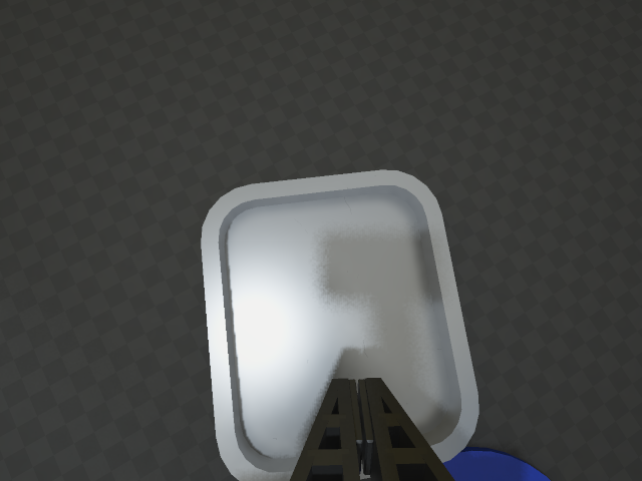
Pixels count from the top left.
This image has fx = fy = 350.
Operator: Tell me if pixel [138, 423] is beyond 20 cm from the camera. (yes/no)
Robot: no
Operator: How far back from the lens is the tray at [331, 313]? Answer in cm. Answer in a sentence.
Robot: From the lens, the tray at [331, 313] is about 14.6 cm away.
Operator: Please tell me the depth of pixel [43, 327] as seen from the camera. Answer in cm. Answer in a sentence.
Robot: The camera is separated from pixel [43, 327] by 14.2 cm.
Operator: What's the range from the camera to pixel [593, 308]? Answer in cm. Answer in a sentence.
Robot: The depth of pixel [593, 308] is 15.6 cm.
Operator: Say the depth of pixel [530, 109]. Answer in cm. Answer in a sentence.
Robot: Pixel [530, 109] sits 17.3 cm from the camera.
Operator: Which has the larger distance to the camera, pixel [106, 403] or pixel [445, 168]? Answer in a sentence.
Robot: Of the two, pixel [106, 403] and pixel [445, 168], the farther is pixel [445, 168].
